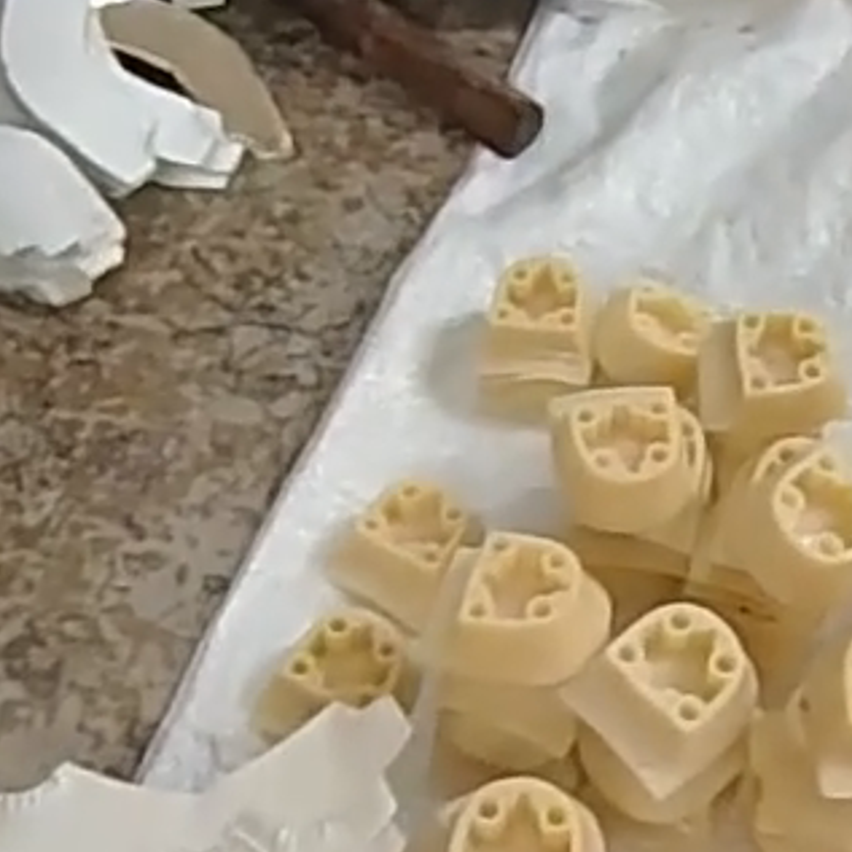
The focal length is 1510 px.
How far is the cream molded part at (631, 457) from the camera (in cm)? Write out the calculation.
Endpoints: (641, 386), (641, 541)
Real span: about 4.5 cm
Span in pixels = 541 - 386 = 155 px
Depth = focal length * real span / span in pixels = 1510 * 4.5 / 155 = 43.8 cm
